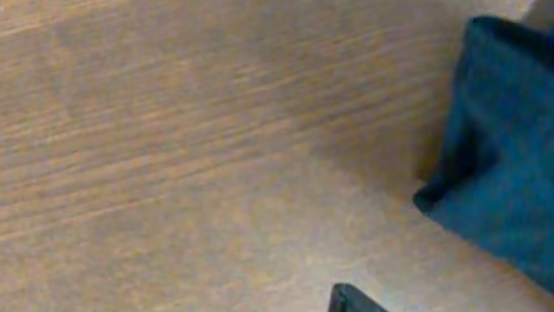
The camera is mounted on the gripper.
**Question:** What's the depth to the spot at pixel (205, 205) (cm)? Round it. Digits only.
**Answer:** 29

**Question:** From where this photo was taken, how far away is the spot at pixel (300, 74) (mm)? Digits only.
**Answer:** 313

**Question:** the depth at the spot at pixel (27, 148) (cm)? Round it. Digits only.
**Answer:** 27

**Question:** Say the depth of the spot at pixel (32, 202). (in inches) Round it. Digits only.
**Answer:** 11

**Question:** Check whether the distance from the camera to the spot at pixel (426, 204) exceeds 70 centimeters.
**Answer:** No.

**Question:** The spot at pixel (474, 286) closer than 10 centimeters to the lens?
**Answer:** No.

